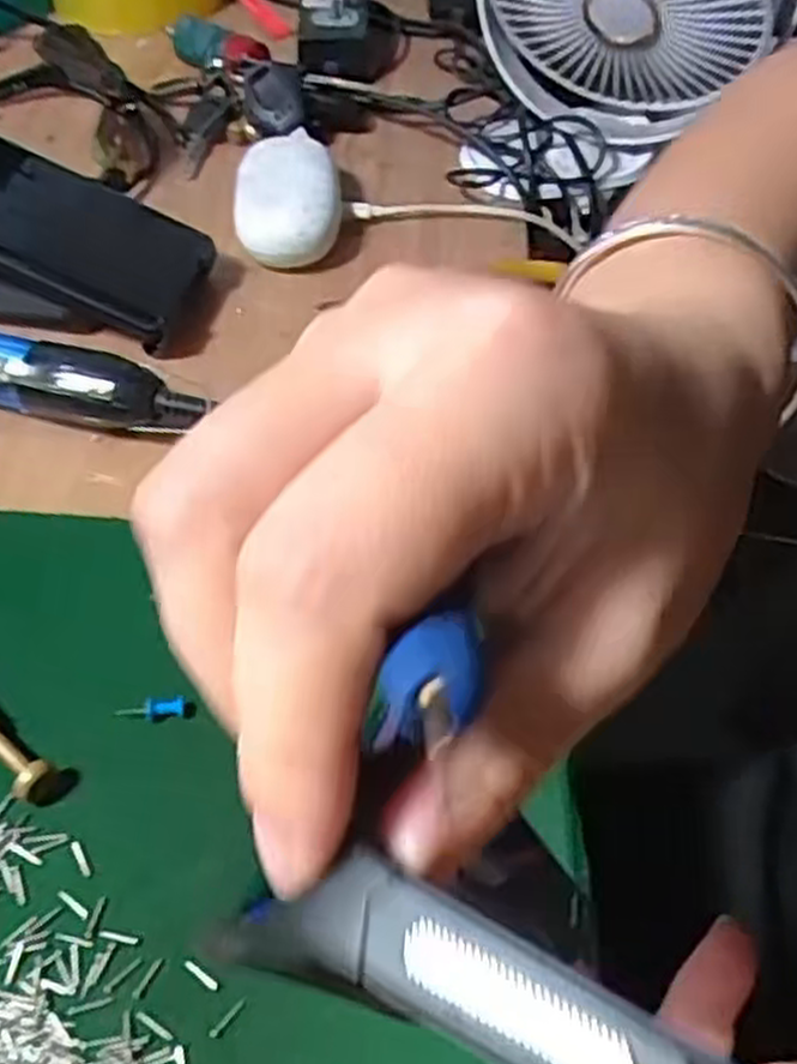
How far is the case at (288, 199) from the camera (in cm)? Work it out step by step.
Edges: (295, 130), (294, 270)
True span ≈ 7.6 cm
Span in the image = sqrt((295 - 294)^2 + (270 - 130)^2) = 140 px
Focal length ≈ 930 px
Distance = focal length * true span / span in the image = 930 * 7.6 / 140 = 50.5 cm
